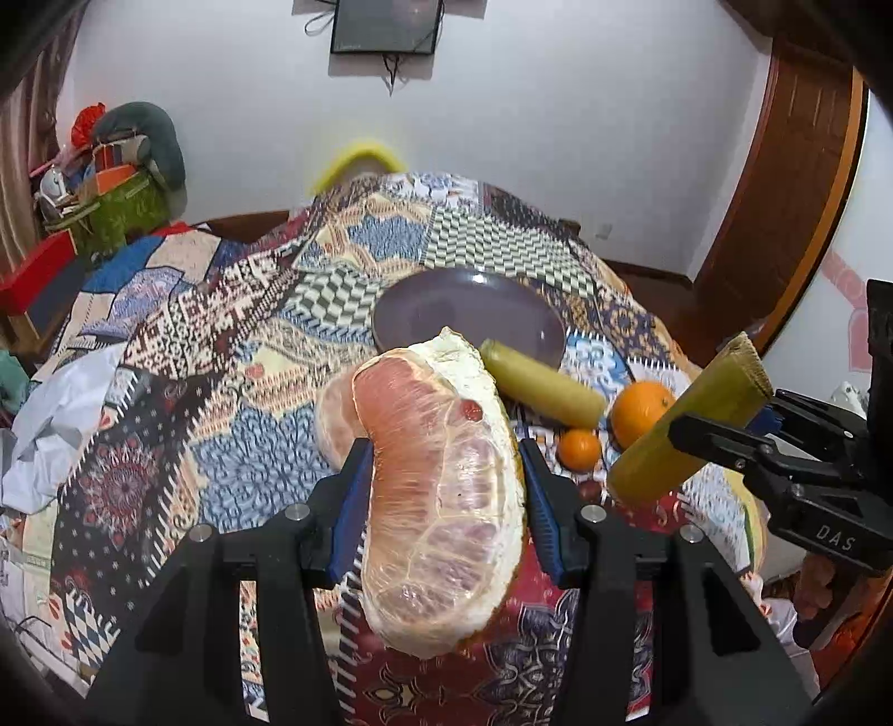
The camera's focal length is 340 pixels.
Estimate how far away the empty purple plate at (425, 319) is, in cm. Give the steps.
True span ≈ 19.8 cm
Edges: (374, 306), (561, 321)
Span in the image = √((561 − 374)² + (321 − 306)²) = 188 px
Depth = focal length × true span / span in the image = 340 × 19.8 / 188 = 35.8 cm
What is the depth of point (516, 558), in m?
0.087
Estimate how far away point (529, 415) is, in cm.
27.5
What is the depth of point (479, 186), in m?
0.667
